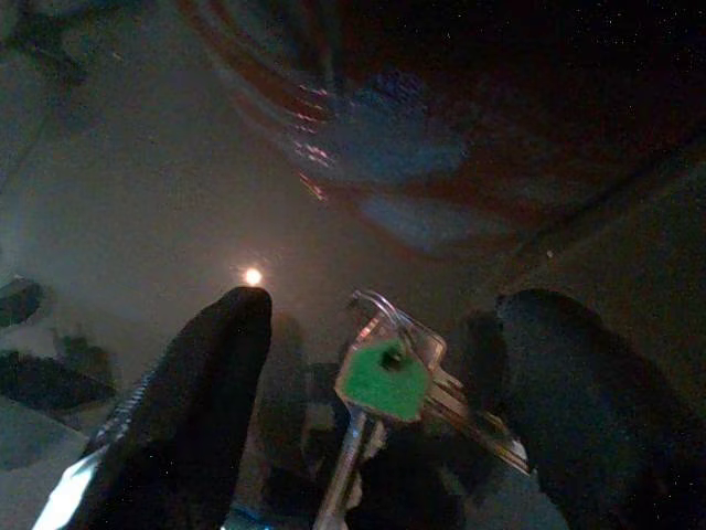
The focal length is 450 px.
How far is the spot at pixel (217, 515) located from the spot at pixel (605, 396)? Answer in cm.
6.5
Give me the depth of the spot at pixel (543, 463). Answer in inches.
3.2
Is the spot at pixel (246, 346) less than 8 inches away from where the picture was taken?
Yes
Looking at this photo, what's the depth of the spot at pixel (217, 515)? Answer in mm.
74
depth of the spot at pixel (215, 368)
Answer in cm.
7.3
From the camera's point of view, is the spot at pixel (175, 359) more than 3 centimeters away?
Yes
